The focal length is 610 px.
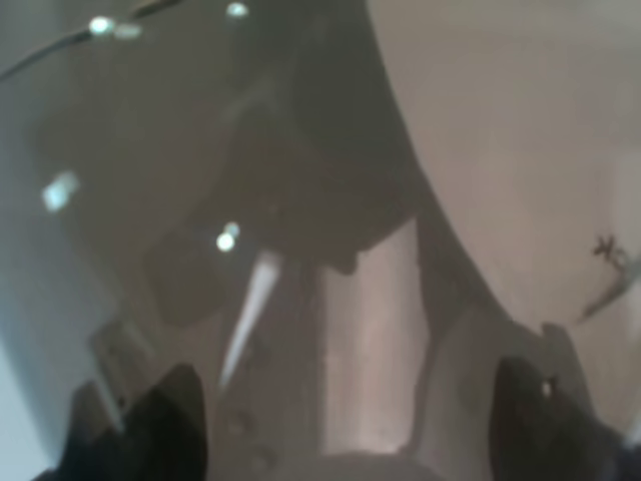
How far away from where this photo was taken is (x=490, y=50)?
252 millimetres

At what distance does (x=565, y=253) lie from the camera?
259 mm

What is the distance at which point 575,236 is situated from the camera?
0.255 m

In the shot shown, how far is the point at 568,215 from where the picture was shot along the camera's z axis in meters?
0.254

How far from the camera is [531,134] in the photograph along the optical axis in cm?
25.3
